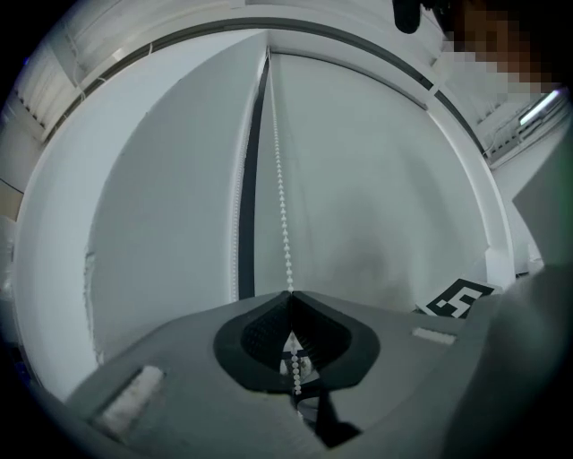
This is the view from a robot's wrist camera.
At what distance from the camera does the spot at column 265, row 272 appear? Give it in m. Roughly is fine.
Depth: 0.20 m.
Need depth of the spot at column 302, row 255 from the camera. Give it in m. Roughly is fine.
Approximately 0.21 m.
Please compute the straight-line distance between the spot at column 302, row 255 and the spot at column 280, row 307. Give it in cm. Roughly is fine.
roughly 13 cm
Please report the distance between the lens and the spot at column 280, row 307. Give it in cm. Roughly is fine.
About 9 cm.
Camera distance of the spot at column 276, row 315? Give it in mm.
Approximately 80 mm.
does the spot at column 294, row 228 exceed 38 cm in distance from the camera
no
